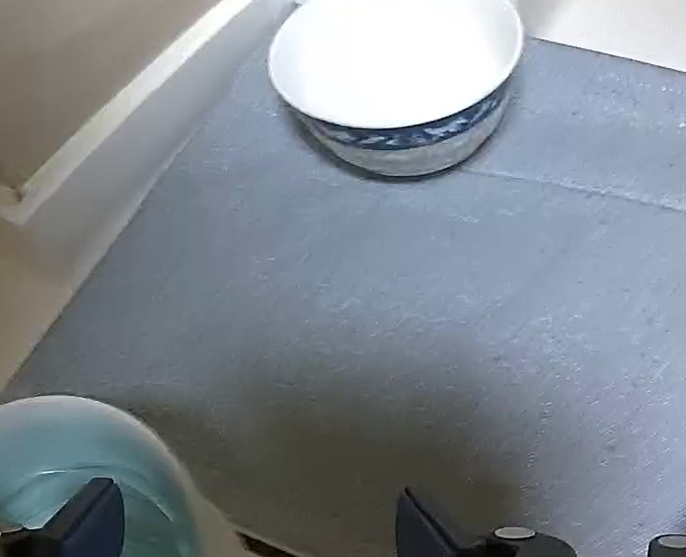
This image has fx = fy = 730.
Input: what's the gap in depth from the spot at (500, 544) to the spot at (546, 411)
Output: About 6.4 inches further away.
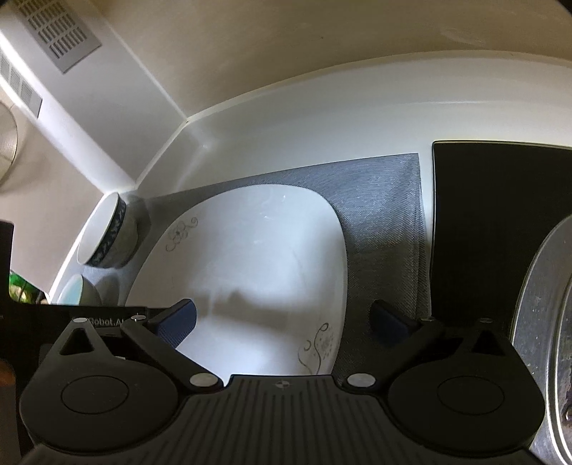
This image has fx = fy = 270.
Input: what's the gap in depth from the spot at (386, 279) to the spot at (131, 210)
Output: About 7.5 inches further away.
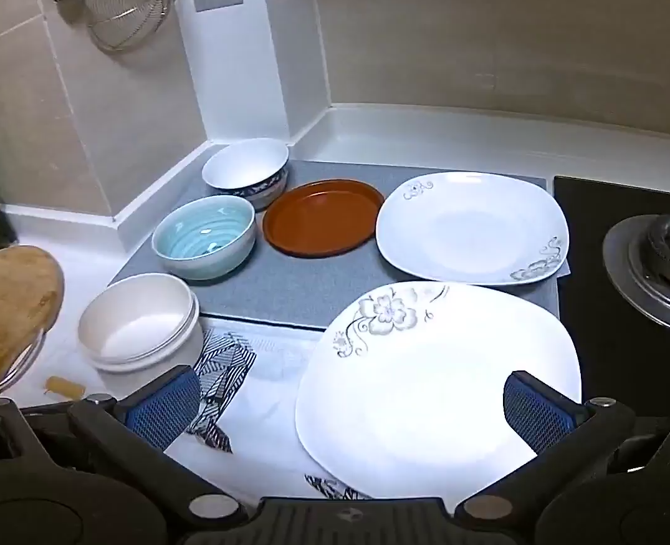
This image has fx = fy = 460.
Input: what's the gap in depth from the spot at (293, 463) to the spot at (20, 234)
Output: About 13.2 inches further away.
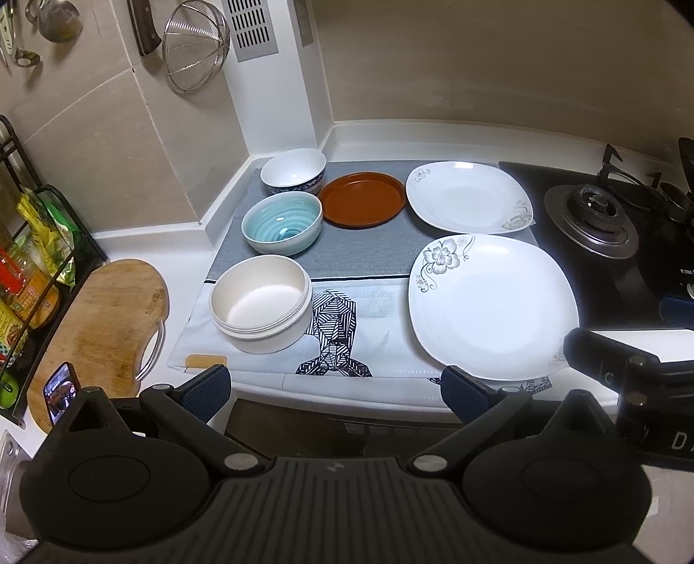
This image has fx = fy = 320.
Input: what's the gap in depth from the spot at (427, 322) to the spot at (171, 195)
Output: About 3.6 inches further away.
